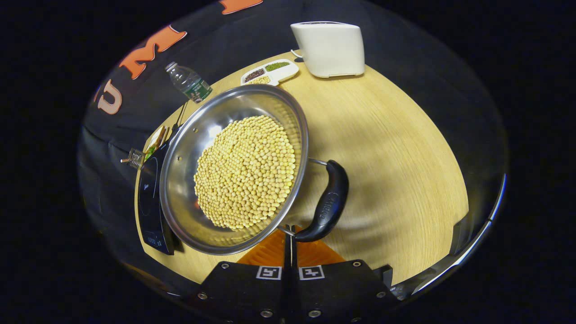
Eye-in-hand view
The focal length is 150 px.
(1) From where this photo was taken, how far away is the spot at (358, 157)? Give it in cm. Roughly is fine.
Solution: Around 16 cm.
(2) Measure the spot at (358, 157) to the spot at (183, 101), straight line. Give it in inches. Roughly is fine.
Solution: Straight line: 32 in.
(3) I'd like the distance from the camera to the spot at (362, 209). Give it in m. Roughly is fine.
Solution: 0.14 m or so.
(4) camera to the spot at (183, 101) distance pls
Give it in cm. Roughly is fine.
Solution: Roughly 52 cm.
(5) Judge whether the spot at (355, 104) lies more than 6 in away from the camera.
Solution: yes
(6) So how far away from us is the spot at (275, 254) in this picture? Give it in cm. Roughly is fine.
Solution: 8 cm, roughly.
